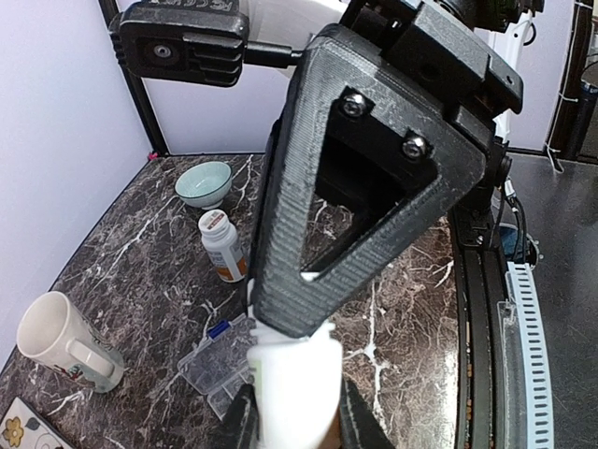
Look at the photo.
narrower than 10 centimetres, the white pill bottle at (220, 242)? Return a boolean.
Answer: true
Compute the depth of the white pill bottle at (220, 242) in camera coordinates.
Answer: Roughly 41.1 centimetres from the viewpoint.
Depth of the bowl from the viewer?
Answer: 60.5 centimetres.
